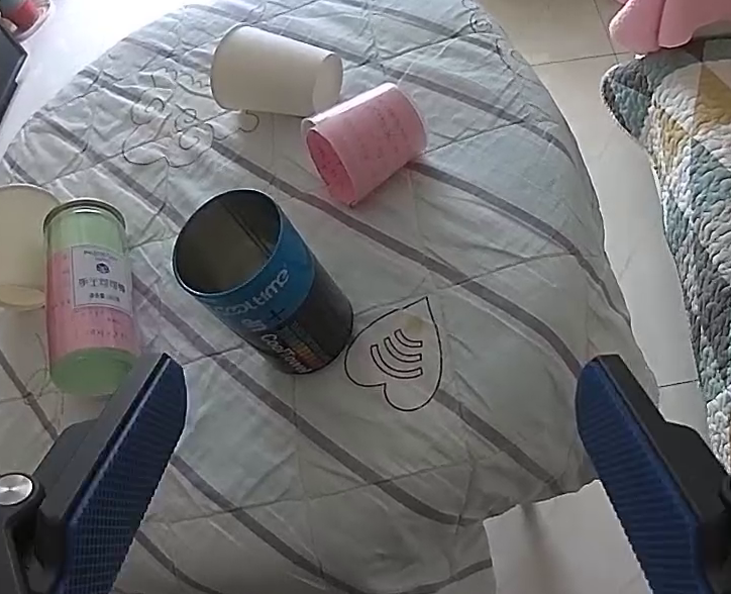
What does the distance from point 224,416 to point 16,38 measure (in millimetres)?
2432

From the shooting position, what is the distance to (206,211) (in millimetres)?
333

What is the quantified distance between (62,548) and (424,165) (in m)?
0.390

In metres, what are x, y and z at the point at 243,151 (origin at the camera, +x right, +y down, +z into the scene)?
(-0.099, -0.116, 0.487)

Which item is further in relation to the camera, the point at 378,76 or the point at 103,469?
the point at 378,76

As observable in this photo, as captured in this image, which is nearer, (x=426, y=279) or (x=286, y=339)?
(x=286, y=339)

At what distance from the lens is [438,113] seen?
17.64 inches

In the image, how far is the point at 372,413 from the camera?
0.364 metres

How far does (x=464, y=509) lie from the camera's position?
0.366 metres

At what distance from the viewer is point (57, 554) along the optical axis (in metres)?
0.072

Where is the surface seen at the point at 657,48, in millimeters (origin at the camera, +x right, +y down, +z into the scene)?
(446, -363, 815)

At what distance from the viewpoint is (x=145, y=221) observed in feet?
1.585

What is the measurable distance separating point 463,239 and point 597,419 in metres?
0.294

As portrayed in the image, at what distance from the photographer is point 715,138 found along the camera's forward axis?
0.737 metres

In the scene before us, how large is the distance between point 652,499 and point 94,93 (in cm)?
64.3

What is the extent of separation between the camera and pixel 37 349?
45.7cm

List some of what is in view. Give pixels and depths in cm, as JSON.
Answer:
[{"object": "green-and-pink canister", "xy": [92, 300], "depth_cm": 38.9}, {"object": "white cup", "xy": [276, 70], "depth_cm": 44.4}, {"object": "blue tin", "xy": [260, 285], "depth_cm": 30.4}, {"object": "pink cup", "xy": [361, 143], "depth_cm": 39.2}, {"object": "round quilt-covered tabletop", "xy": [289, 522], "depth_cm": 35.0}, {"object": "cream cup", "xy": [13, 246], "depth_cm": 44.4}]

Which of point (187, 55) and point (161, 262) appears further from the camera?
point (187, 55)
